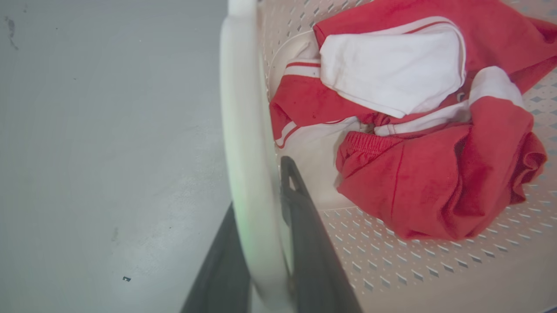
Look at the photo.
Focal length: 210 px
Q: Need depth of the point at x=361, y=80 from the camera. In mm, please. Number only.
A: 193
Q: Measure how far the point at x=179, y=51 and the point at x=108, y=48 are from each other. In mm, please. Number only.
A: 83
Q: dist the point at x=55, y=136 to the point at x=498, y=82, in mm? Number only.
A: 465
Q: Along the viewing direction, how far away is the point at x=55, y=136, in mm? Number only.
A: 246
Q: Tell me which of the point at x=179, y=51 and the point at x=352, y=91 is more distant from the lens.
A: point at x=179, y=51
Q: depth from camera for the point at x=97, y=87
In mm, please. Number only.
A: 245
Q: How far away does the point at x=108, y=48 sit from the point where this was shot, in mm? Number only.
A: 239
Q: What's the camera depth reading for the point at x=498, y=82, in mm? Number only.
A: 169
